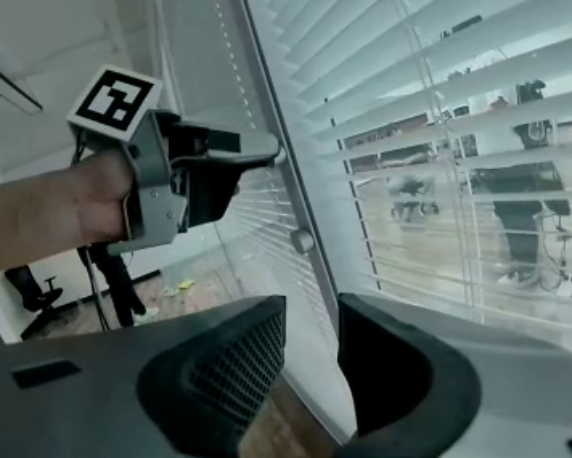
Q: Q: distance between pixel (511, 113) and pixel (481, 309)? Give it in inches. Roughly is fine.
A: I get 6 in.
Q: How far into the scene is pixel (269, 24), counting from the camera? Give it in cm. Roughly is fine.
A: It's roughly 22 cm from the lens.
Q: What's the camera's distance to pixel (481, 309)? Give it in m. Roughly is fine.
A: Its depth is about 0.16 m.
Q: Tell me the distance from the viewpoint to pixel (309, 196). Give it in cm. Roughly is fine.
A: I'd estimate 28 cm.
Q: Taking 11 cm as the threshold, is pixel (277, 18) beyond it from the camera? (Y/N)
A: Y
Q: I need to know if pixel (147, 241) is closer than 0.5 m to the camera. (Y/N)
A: Y
